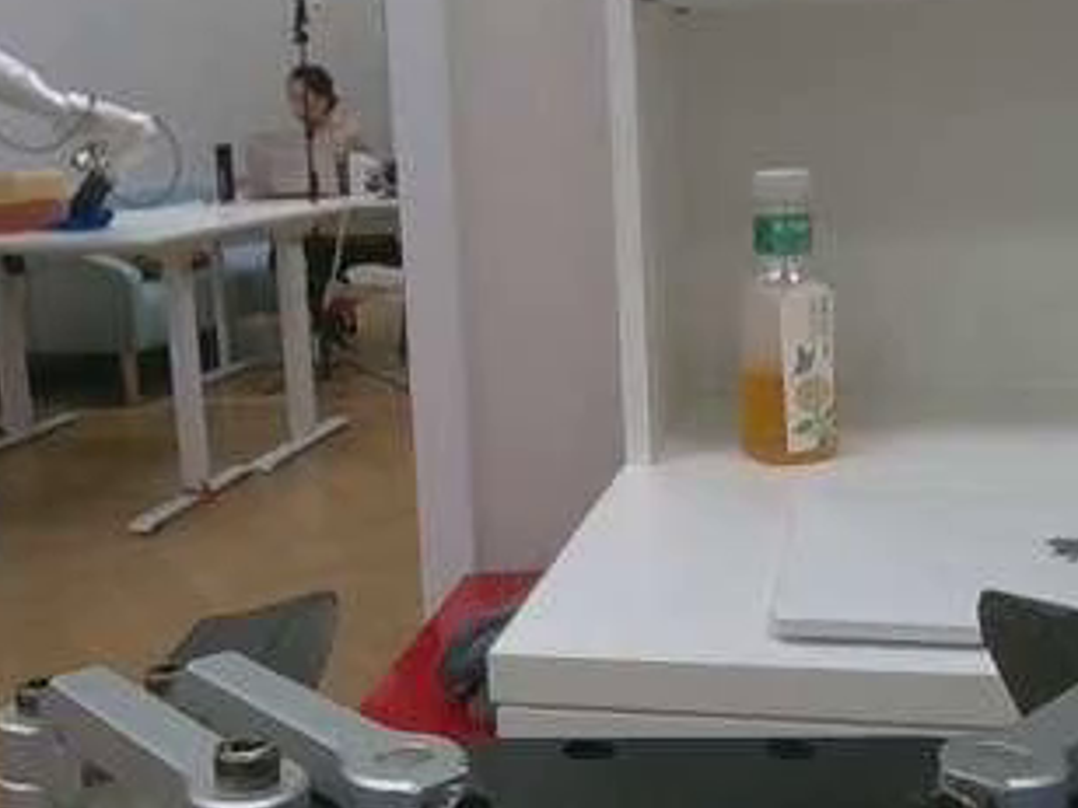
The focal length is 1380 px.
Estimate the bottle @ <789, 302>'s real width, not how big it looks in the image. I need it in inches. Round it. 2 in.
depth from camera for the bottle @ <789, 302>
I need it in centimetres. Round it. 93 cm.
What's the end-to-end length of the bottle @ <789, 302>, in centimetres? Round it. 20 cm.
